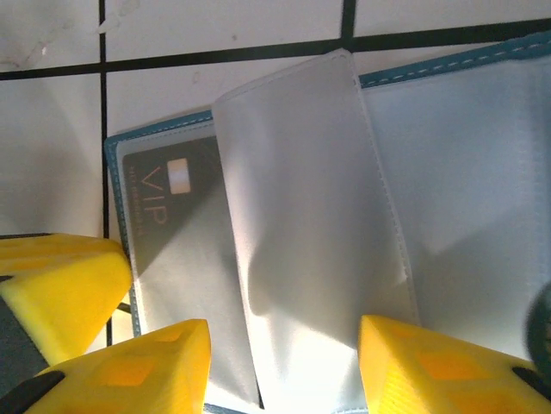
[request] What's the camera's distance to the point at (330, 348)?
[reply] From where the picture was taken, the point at (330, 348) is about 9.2 cm away.
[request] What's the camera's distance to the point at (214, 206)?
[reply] From where the picture was taken, the point at (214, 206) is about 10.5 cm away.
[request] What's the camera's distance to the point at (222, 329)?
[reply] From where the picture was taken, the point at (222, 329) is about 11.0 cm away.
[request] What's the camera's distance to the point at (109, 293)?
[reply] From where the picture was taken, the point at (109, 293) is about 12.0 cm away.
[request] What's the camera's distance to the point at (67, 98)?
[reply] From where the picture was taken, the point at (67, 98) is about 14.8 cm away.
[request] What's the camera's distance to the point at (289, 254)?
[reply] From where the picture was taken, the point at (289, 254) is about 9.2 cm away.
